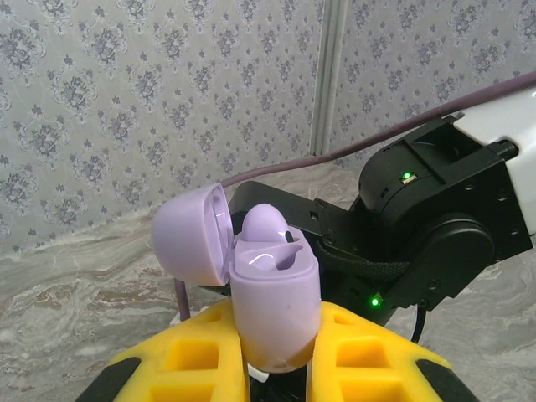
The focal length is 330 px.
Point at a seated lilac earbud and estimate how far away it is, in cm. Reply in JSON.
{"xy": [265, 224], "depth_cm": 9.1}
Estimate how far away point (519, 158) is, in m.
0.14
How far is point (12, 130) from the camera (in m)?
0.47
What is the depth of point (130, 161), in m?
0.61
